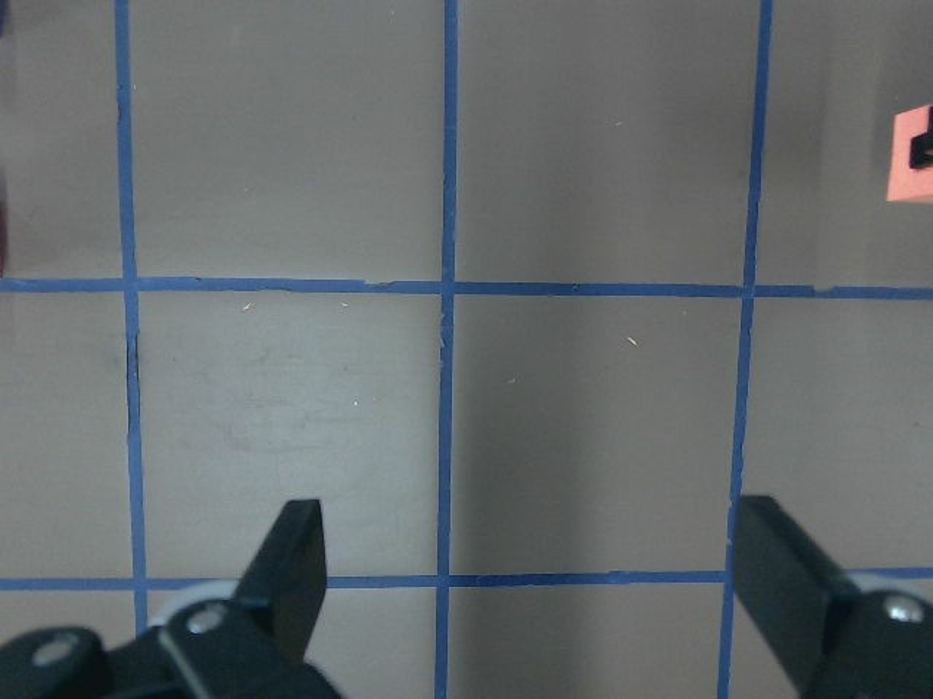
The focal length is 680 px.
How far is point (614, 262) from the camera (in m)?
0.53
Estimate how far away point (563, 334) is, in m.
0.54
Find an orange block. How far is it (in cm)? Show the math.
Location: (911, 152)
Endpoints: (909, 111), (909, 201)
Span in pixels = 201 − 111 = 90 px
Physical span ≈ 5.5 cm
Distance from the camera = focal length × physical span / span in pixels = 680 × 5.5 / 90 = 41.6 cm
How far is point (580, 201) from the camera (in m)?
0.53
